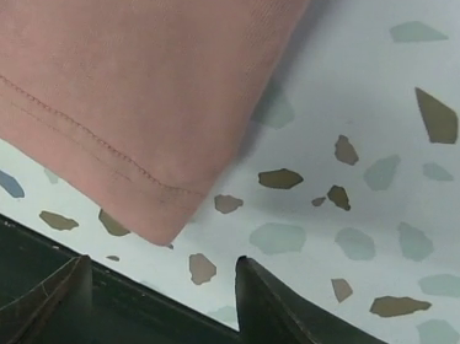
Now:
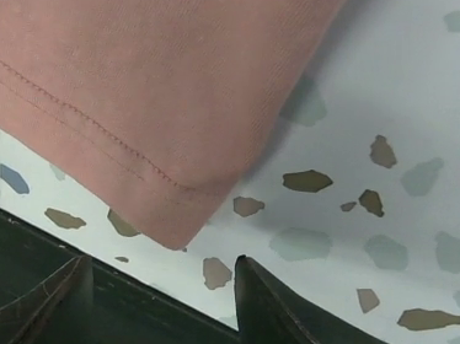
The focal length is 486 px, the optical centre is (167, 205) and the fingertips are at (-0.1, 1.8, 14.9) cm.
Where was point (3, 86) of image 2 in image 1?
out of view
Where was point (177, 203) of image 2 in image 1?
[163, 202]
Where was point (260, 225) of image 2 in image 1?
[239, 221]
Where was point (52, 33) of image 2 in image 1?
[44, 47]
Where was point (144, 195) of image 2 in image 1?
[132, 196]
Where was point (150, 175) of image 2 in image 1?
[137, 176]
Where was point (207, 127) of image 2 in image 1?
[186, 130]
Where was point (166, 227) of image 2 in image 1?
[154, 226]
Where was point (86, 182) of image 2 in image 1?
[78, 184]
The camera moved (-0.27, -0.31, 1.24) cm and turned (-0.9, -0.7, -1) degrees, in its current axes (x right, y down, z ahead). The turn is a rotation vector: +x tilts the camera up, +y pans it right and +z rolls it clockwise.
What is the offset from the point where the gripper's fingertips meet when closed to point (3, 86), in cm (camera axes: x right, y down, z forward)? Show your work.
Match in image 1: out of view, so can't triangulate
Estimated depth ~ 15.3 cm
Right of the camera = (x - centre x) * depth / focal length = (3 - 167) * 15.3 / 486 = -5.2 cm
Down from the camera = (y - centre y) * depth / focal length = (86 - 205) * 15.3 / 486 = -3.7 cm
Offset = (right, down, depth) - fingertips = (-5.2, -3.7, 15.3) - (-0.1, 1.8, 14.9) = (-5.1, -5.5, 0.4) cm
Between the fingers? no
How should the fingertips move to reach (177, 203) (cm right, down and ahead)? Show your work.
Match in image 1: (163, 202)
Lens distortion: small
With the camera's turn undone = (163, 202) rotated by (0.9, 0.7, 1) degrees = (169, 194)
Disparity in y = 194 - 203 = -9 px, too small to triangulate
Estimated depth ~ 15.3 cm
Right of the camera = (x - centre x) * depth / focal length = (177 - 167) * 15.3 / 486 = 0.3 cm
Down from the camera = (y - centre y) * depth / focal length = (203 - 205) * 15.3 / 486 = -0.1 cm
Offset = (right, down, depth) - fingertips = (0.3, -0.1, 15.3) - (-0.1, 1.8, 14.9) = (0.4, -1.9, 0.4) cm
Between the fingers? no
